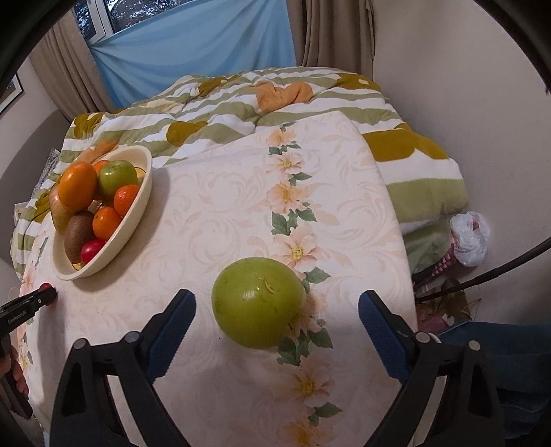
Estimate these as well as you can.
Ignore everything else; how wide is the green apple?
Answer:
5 cm
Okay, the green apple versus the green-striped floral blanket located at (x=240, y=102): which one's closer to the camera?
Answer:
The green apple
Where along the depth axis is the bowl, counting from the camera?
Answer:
17 cm
